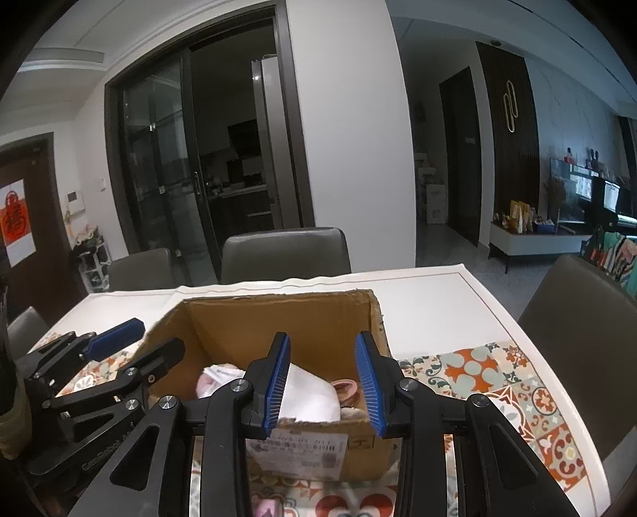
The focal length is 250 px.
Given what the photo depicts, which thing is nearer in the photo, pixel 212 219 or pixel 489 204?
pixel 212 219

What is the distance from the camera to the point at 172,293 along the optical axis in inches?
24.72

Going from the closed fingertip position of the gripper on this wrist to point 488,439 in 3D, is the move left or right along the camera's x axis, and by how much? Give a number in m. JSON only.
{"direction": "right", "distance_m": 0.049}

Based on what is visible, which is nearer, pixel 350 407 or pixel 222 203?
pixel 350 407

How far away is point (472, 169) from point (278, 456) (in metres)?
2.993

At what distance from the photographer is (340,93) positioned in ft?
3.383

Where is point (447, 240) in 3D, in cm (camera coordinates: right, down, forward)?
(150.7, -41.2, 267.0)

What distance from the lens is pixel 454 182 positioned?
2753mm

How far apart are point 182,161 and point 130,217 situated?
0.694 m

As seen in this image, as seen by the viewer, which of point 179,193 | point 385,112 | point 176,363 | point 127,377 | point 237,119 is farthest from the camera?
point 237,119

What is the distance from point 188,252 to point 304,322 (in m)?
1.719

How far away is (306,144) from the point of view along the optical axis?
1.174 metres

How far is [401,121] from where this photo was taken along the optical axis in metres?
1.073

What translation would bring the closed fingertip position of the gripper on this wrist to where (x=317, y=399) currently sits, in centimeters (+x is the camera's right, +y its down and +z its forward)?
(-0.6, 8.0, 7.8)

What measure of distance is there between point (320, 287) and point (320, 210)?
859mm

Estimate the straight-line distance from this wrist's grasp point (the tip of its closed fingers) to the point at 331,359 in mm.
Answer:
164

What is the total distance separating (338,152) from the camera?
1.179 m

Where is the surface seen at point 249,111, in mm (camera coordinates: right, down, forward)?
(-1006, -2261, 2771)

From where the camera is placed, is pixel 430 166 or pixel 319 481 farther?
pixel 430 166

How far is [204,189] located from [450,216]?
9.924 ft

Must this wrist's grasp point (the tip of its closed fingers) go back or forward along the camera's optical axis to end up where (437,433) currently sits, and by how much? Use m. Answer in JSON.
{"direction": "back", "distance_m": 0.075}

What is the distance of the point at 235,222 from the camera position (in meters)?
3.287

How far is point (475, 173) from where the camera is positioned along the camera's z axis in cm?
216.9

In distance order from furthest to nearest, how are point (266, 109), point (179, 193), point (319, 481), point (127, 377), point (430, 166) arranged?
point (430, 166)
point (179, 193)
point (266, 109)
point (319, 481)
point (127, 377)

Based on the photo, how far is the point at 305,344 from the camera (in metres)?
0.272

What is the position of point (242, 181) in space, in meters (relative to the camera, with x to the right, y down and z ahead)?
(-1.178, -1.369, 3.333)

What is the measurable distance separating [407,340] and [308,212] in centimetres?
111.3
